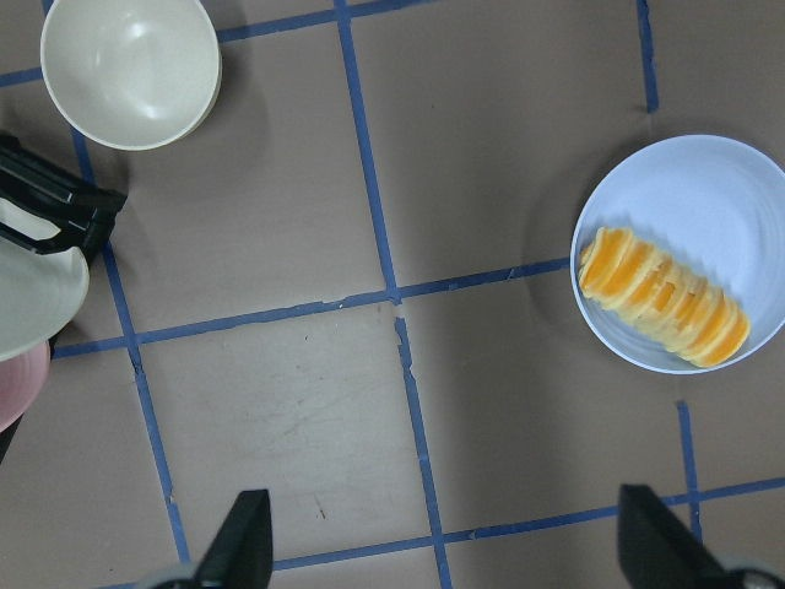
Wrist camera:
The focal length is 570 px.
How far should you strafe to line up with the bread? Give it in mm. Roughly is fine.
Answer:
right by 170 mm
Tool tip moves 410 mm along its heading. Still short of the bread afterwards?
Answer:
no
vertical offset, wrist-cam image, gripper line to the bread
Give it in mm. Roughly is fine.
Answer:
up by 41 mm
